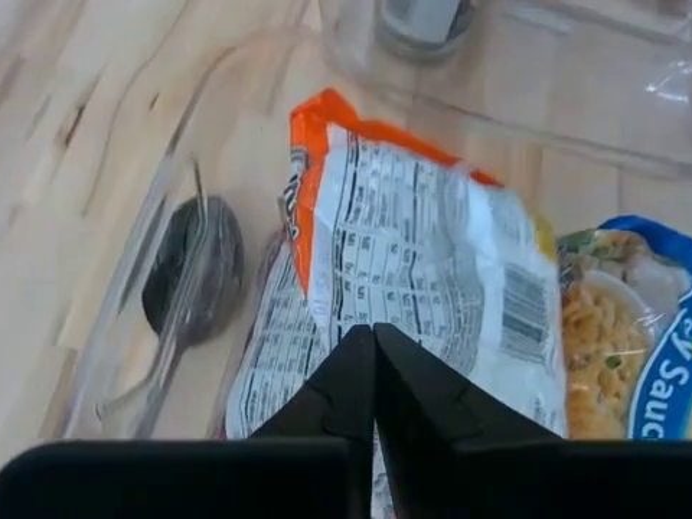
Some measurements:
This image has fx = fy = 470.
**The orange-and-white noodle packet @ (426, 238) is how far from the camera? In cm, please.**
about 14.3 centimeters

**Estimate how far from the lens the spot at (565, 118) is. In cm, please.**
about 27.8 centimeters

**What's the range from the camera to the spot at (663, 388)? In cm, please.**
about 16.0 centimeters

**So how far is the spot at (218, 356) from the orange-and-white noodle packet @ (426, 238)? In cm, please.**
about 11.9 centimeters

